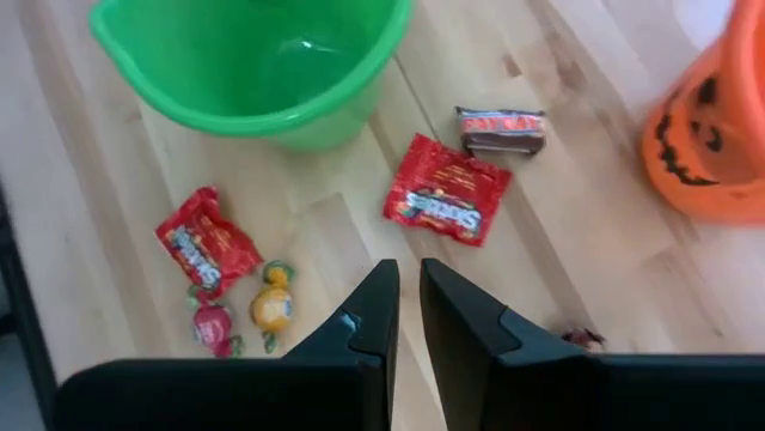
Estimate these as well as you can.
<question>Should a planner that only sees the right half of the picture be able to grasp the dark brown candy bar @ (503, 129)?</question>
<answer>Yes</answer>
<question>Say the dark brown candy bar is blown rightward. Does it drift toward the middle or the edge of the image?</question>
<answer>The edge</answer>
